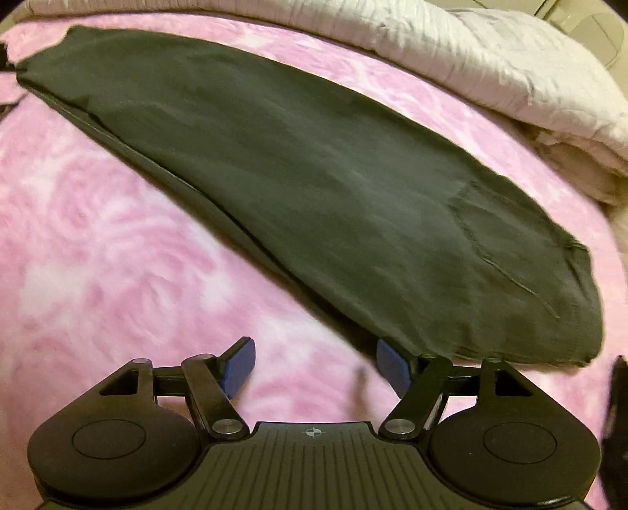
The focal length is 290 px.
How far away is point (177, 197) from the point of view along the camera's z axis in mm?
187

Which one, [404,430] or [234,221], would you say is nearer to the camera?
[404,430]

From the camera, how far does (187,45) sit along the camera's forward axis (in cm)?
26.4

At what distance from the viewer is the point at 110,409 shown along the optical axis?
5.4 cm

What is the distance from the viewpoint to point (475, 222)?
24.0 cm

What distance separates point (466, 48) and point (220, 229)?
22.96 inches

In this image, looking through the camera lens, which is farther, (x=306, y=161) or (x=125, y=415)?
(x=306, y=161)

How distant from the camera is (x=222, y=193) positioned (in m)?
0.19

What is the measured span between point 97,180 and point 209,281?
0.423ft

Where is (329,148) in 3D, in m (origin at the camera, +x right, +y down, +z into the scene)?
(0.019, -0.104, 0.235)

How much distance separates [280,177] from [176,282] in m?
0.11

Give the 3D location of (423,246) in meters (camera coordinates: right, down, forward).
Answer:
(0.088, -0.017, 0.209)

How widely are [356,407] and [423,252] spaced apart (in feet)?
0.40

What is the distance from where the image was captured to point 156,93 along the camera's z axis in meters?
0.22

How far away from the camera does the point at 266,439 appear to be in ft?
0.18

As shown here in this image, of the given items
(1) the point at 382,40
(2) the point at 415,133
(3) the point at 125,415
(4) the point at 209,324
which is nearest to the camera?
(3) the point at 125,415

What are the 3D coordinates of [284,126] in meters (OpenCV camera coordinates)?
(-0.020, -0.124, 0.231)

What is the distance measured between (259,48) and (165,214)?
0.33 meters

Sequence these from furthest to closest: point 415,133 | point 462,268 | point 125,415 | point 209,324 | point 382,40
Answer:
point 382,40
point 415,133
point 462,268
point 209,324
point 125,415

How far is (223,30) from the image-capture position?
0.34m

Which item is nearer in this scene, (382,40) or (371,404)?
(371,404)

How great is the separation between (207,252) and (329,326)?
0.09 metres

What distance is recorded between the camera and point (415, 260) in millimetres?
203
